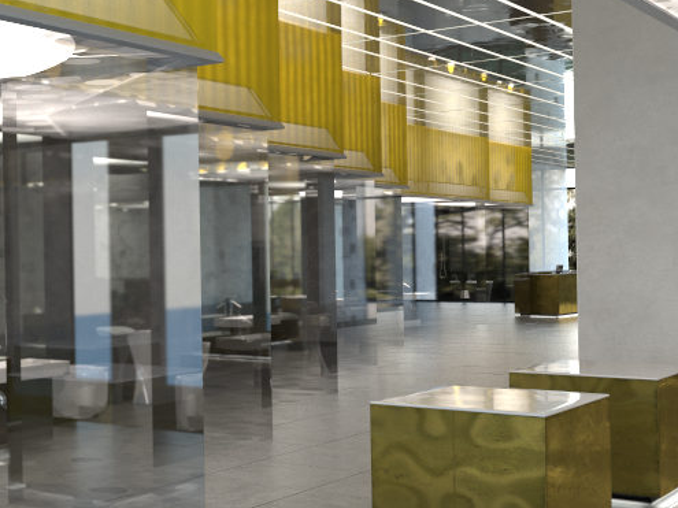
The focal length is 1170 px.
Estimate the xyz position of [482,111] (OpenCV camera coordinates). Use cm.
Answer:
(349, -366, 3214)

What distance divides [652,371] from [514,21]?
354 inches

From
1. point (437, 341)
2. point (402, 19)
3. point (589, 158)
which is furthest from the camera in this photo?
point (437, 341)

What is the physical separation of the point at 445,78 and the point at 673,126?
1162cm

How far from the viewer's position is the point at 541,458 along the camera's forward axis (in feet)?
28.9

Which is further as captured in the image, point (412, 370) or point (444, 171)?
point (444, 171)

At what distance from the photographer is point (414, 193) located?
34.5 meters

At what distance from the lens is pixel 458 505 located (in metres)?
9.07

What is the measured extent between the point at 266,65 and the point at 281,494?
564cm

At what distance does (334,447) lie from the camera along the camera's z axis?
14.4 meters

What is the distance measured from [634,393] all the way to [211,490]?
3.89 metres

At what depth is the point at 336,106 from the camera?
1978cm

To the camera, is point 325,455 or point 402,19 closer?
point 325,455

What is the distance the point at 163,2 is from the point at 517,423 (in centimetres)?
399

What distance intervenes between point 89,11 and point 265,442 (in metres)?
7.61

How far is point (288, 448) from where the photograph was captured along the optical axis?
558 inches

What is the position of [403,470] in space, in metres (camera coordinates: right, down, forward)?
(0.44, 1.62, 9.25)

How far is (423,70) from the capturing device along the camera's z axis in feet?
80.2

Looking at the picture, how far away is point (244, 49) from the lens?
46.5 feet

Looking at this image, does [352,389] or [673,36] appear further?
[352,389]

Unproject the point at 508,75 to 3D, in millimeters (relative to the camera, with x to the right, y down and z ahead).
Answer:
(3305, -3655, 25847)

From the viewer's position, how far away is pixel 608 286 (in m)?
14.8

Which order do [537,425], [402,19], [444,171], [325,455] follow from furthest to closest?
[444,171] > [402,19] > [325,455] > [537,425]
